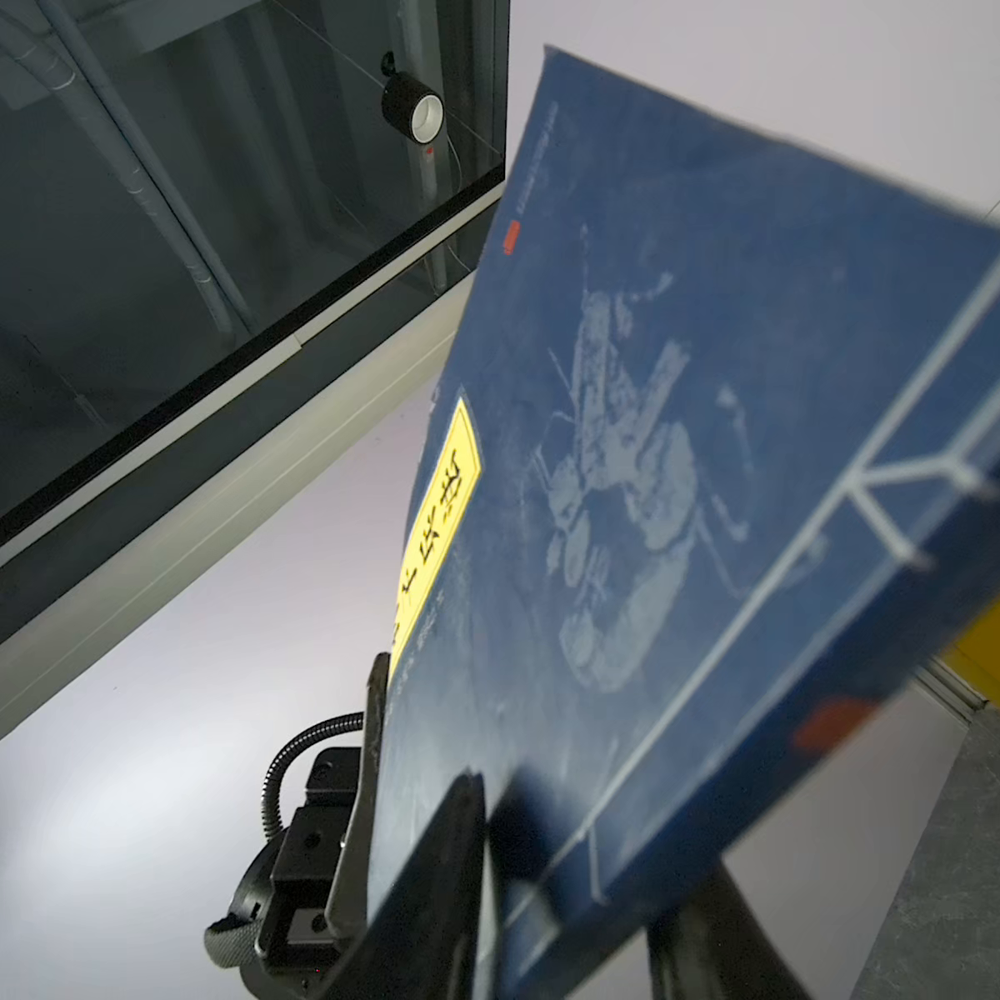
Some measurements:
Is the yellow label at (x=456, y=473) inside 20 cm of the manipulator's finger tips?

yes

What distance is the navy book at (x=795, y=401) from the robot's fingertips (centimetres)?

around 7.5 cm

